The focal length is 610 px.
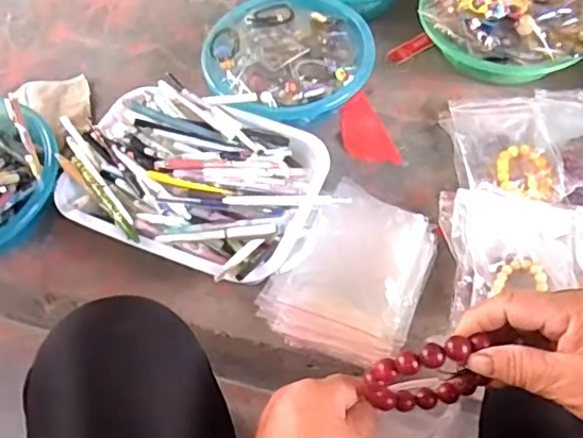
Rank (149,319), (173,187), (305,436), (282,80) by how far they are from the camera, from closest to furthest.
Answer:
1. (305,436)
2. (149,319)
3. (173,187)
4. (282,80)

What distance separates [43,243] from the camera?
0.761m

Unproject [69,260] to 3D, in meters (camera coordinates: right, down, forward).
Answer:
(-0.270, 0.051, 0.746)

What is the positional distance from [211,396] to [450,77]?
62.1 centimetres

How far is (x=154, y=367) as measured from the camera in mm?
407

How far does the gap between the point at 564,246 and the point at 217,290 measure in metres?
0.399

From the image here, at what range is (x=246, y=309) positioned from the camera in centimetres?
70.2

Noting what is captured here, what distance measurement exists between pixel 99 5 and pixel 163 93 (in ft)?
1.127

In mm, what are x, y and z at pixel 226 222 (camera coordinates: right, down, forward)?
(-73, 4, 679)

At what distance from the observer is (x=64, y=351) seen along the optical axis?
0.399 m

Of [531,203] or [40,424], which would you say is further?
[531,203]

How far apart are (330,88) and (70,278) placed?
1.326 ft

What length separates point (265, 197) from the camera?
0.679 meters

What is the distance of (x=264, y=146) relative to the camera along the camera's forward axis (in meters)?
0.724

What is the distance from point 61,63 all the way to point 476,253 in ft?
2.162

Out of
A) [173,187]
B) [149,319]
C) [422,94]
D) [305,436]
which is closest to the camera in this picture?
[305,436]

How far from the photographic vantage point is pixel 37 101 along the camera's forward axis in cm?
86.5

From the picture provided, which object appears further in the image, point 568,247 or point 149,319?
point 568,247

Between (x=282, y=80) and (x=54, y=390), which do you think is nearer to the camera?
(x=54, y=390)

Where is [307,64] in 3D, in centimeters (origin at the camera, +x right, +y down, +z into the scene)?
(2.2, -20.3, 80.3)

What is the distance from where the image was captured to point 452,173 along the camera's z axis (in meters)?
0.781

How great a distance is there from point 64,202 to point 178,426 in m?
0.392

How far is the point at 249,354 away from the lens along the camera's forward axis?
696 mm
